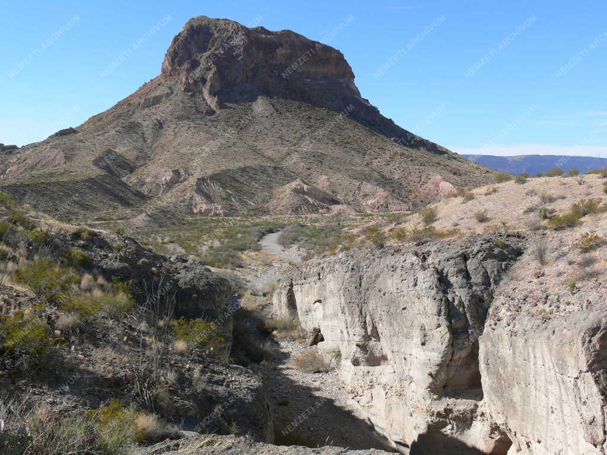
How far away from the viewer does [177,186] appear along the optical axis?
62.1m

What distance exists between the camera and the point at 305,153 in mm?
72875

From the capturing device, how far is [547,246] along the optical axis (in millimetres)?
9875

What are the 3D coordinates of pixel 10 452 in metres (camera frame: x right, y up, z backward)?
(-2.70, -2.07, -4.33)

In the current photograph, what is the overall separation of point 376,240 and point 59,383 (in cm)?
1140

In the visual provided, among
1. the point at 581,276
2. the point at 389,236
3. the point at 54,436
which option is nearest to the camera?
the point at 54,436

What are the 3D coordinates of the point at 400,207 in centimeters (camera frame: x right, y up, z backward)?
(1284, 263, -6238)

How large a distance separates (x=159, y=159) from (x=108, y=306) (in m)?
62.6

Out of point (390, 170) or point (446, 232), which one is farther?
point (390, 170)

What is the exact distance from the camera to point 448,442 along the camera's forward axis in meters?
9.31

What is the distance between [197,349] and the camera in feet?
33.6

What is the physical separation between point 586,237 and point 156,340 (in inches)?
335

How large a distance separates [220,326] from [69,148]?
62916mm

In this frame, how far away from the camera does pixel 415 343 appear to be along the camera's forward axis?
9.80 meters

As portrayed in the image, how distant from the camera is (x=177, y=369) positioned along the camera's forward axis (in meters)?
8.88

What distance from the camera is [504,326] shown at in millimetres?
8273

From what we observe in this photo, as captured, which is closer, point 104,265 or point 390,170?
point 104,265

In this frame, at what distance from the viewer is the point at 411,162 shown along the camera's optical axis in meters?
75.1

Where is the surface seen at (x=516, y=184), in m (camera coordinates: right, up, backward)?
(8.30, 1.67, -18.33)

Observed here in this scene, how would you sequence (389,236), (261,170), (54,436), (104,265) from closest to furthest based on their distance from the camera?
(54,436) → (104,265) → (389,236) → (261,170)

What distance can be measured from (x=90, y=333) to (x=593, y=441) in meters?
8.31

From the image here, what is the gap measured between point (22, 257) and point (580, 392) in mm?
11469

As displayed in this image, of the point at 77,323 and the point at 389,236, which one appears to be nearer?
the point at 77,323
